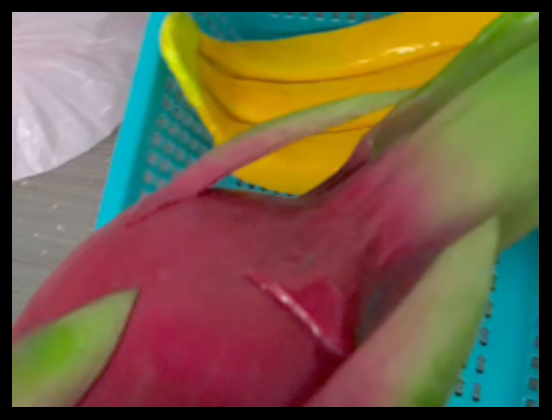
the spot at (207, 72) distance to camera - 27.4 centimeters
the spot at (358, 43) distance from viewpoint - 31.7 centimeters
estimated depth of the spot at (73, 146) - 28.0 centimeters
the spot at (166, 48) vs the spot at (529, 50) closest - the spot at (529, 50)
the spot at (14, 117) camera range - 25.9 centimeters
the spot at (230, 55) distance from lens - 29.6 centimeters
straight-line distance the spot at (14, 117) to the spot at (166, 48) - 10.3 centimeters
